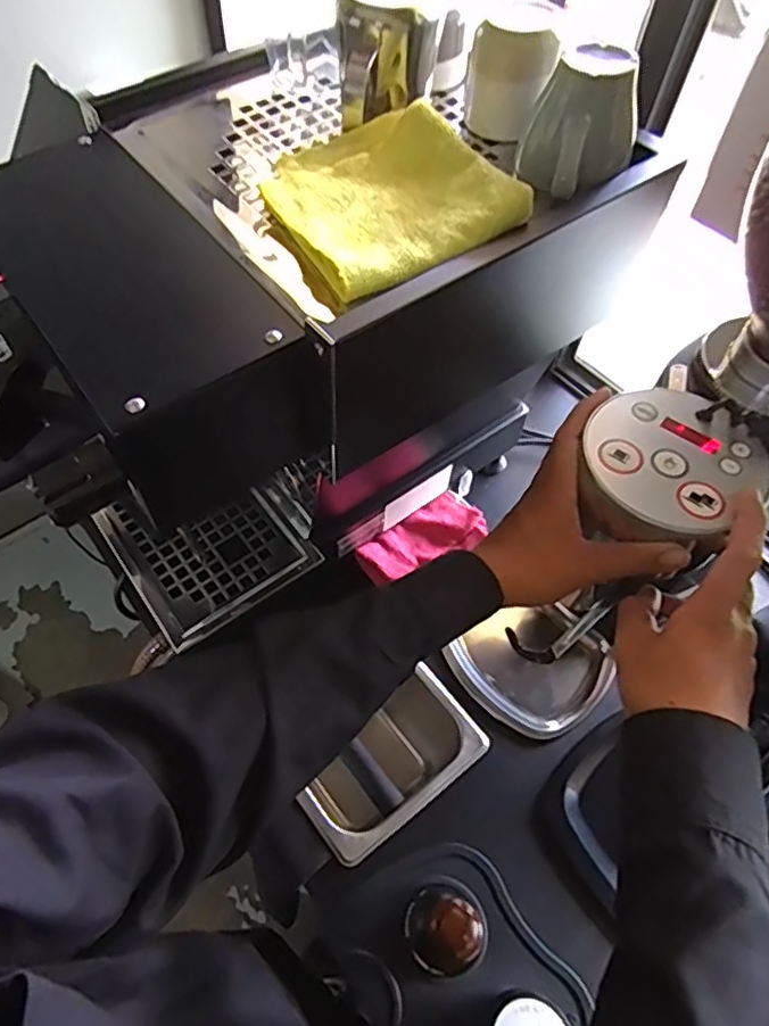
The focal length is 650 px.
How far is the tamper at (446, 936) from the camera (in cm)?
49.9
